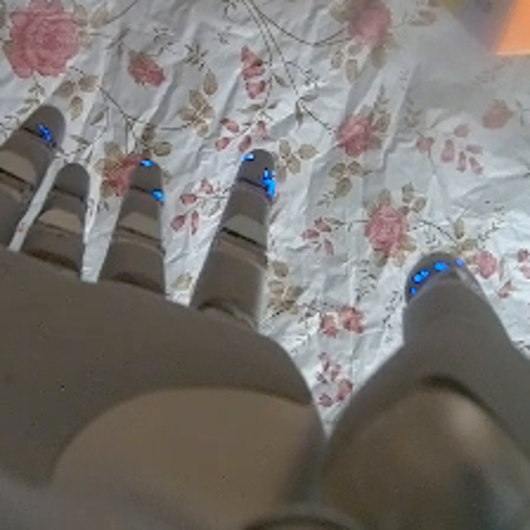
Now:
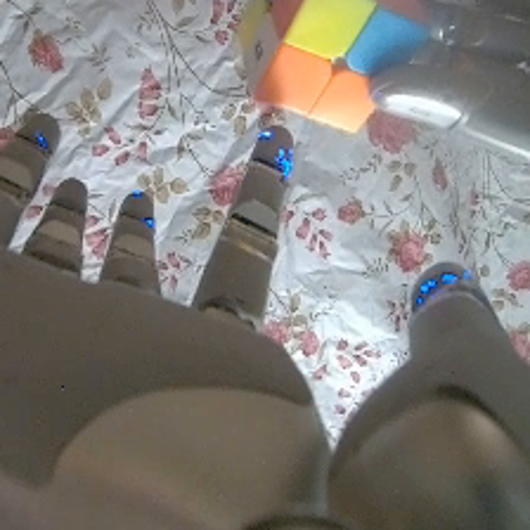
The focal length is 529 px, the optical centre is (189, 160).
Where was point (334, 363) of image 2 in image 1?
[519, 276]
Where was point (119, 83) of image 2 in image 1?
[221, 73]
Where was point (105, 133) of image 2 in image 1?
[222, 126]
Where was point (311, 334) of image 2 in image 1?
[485, 255]
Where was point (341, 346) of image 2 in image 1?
[522, 257]
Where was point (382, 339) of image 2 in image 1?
out of view
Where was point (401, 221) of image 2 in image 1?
out of view
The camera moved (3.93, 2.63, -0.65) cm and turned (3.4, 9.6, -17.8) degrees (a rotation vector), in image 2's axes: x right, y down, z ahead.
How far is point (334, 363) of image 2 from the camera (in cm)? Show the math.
In image 1: (519, 276)
Lens distortion: small, but non-square pixels can throw off triangulation
Estimated depth ≈ 75.6 cm
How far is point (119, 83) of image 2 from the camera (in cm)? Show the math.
In image 1: (221, 73)
Lens distortion: small, but non-square pixels can throw off triangulation
Estimated depth ≈ 62.1 cm
